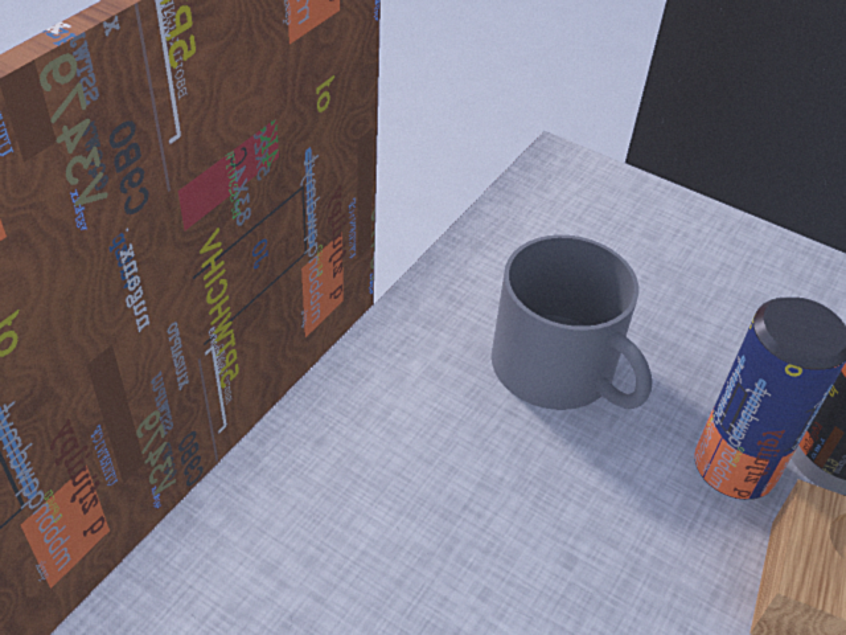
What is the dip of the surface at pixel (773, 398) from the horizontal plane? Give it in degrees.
around 90 deg
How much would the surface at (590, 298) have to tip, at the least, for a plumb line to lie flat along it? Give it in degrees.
around 0 deg
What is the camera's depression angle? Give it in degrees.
around 47 deg
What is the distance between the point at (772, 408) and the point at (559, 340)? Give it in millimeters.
around 130 mm
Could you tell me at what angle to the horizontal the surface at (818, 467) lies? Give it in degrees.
around 89 deg
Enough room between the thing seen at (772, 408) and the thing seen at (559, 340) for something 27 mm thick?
yes
